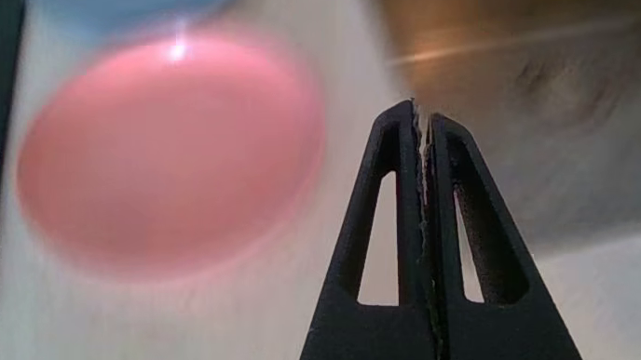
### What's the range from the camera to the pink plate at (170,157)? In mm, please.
426 millimetres

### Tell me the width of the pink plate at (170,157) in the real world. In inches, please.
7.9 inches

